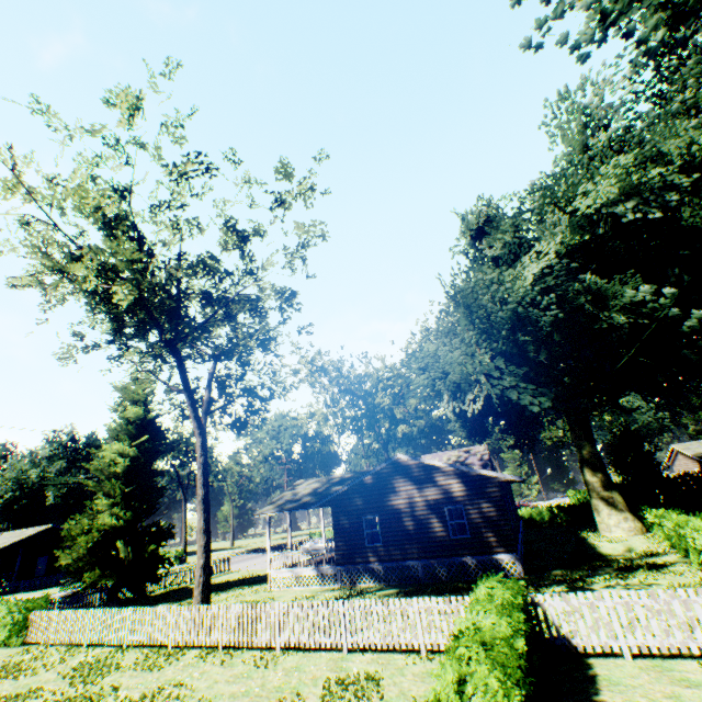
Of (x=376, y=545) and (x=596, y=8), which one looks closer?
(x=596, y=8)

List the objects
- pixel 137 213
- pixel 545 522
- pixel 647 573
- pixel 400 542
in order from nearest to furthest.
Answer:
pixel 647 573 → pixel 137 213 → pixel 400 542 → pixel 545 522

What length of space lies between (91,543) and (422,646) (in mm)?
23335

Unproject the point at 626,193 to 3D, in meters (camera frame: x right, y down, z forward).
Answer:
(14.04, -8.01, 17.86)

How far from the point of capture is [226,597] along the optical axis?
2172 cm

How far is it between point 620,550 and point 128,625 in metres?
25.2

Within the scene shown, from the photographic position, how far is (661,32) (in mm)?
6992

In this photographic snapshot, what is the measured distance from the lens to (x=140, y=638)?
46.4 feet

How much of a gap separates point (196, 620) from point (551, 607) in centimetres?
1237

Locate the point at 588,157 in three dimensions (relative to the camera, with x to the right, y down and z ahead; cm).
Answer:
(1333, -1087, 1970)

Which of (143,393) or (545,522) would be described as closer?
(143,393)

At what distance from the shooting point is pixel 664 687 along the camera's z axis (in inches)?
282

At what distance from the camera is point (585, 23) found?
30.5 ft

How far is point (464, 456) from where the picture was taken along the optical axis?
59000 millimetres

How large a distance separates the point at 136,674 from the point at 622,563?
2126 centimetres

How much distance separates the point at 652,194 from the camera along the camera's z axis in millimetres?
17422

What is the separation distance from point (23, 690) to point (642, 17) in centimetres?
2551

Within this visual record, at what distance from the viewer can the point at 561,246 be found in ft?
62.0

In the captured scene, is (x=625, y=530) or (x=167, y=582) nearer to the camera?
(x=625, y=530)

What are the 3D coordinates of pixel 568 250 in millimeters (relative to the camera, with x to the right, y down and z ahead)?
(11718, -5402, 18891)

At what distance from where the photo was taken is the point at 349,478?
26.0m

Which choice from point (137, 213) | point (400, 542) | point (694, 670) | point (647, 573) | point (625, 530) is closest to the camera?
point (694, 670)

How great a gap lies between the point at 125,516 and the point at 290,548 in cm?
1146
